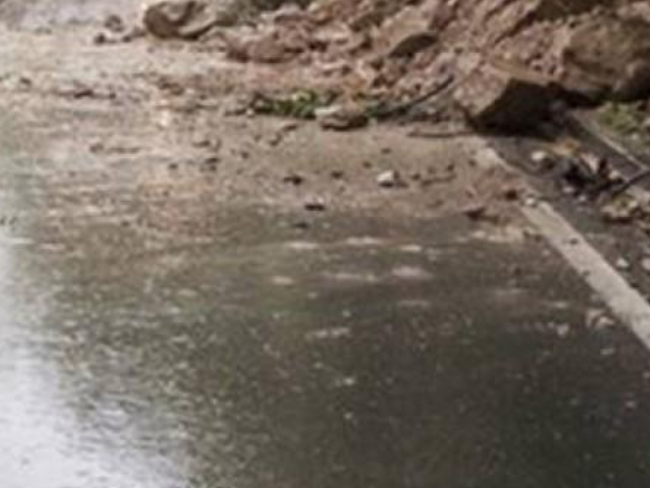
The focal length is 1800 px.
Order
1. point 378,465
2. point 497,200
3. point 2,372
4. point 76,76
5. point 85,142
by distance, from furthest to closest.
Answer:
point 76,76 → point 85,142 → point 497,200 → point 2,372 → point 378,465

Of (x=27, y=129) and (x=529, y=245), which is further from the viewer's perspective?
(x=27, y=129)

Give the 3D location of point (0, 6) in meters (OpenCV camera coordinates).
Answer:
(-3.65, -2.68, 20.54)

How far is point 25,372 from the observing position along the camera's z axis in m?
6.52

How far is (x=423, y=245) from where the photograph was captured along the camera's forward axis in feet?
28.7

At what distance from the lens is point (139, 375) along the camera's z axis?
6517mm

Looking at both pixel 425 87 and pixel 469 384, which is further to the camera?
pixel 425 87

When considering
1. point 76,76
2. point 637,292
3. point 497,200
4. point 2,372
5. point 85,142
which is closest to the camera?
point 2,372

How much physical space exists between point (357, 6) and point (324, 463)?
12.2 meters

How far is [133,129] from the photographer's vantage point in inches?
479

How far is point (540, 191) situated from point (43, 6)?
11.7 m

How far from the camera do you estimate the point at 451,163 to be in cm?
1090

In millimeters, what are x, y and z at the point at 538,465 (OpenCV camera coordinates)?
(654, 680, 5528)

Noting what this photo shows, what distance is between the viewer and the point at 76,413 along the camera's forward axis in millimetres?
6051

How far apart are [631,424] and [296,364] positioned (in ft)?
4.44

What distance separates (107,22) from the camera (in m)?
18.7

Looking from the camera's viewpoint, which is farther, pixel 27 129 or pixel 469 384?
pixel 27 129

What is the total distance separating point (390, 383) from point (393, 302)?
3.94 feet

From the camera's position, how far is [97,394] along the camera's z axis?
6275 mm

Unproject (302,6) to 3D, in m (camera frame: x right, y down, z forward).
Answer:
(-0.24, -2.49, 18.97)

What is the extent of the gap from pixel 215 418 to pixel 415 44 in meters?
8.90

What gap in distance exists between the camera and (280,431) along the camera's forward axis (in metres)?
5.88

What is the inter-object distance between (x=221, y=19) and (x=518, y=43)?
5.56 metres
